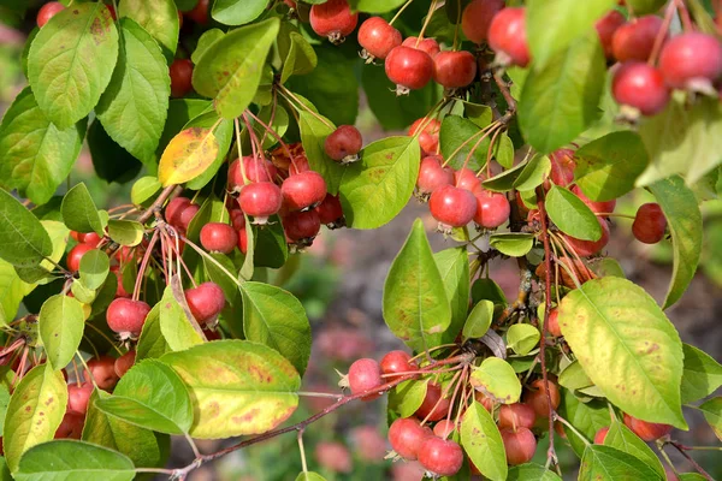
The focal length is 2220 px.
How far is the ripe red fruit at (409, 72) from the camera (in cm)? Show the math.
Edge pixels: (384, 69), (434, 69)
Physical size ≈ 2.1 cm
Size in the image = 434 − 384 = 50 px
Depth = focal length × physical size / size in the image = 2220 × 2.1 / 50 = 93.2 cm
